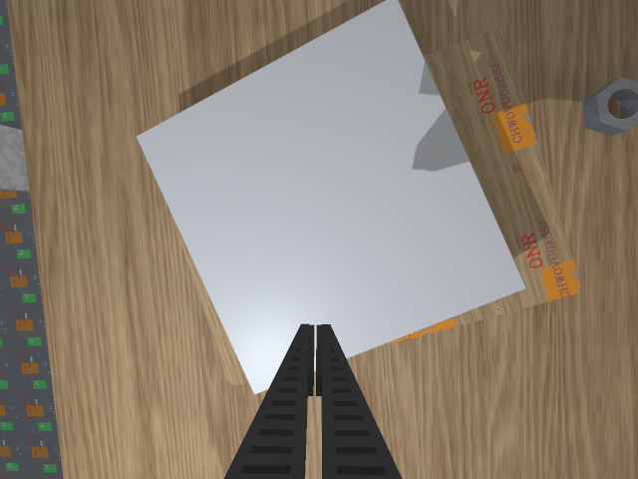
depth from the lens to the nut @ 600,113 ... 29.1 cm
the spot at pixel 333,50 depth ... 26.7 cm
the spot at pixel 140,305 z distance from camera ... 37.9 cm
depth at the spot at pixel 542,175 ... 31.8 cm
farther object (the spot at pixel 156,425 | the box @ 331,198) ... the spot at pixel 156,425
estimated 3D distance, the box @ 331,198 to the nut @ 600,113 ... 23.8 cm
